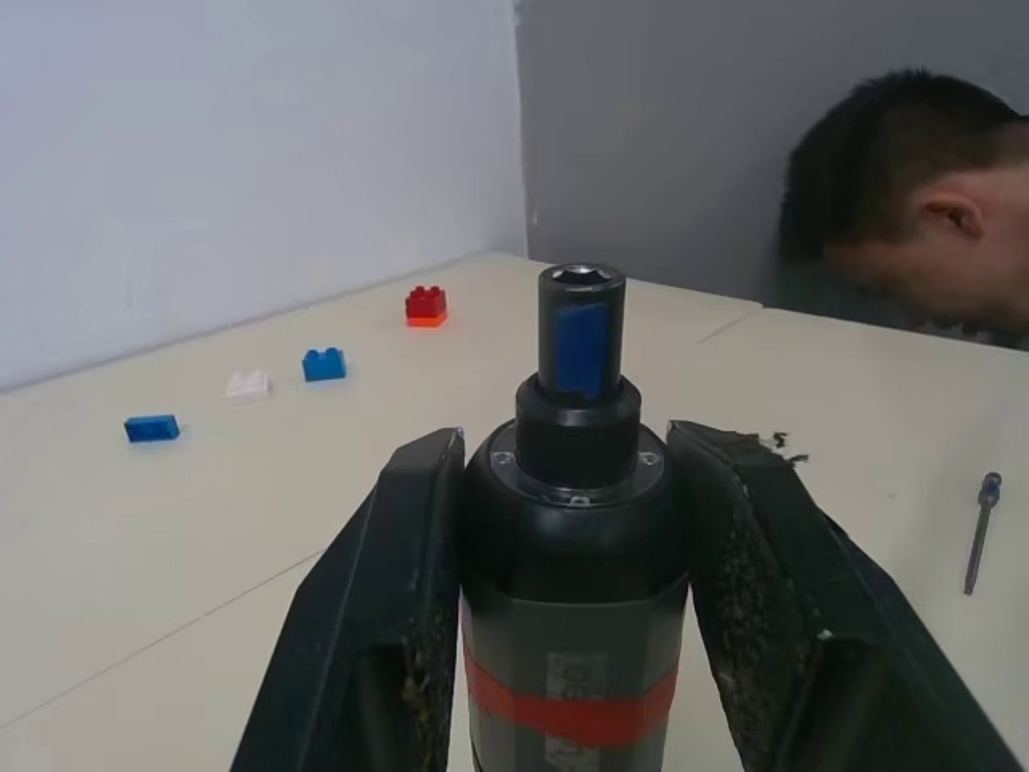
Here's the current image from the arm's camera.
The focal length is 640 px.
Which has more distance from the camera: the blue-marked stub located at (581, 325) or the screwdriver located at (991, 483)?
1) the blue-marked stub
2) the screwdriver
2
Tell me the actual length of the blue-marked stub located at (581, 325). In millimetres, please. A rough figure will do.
11 mm
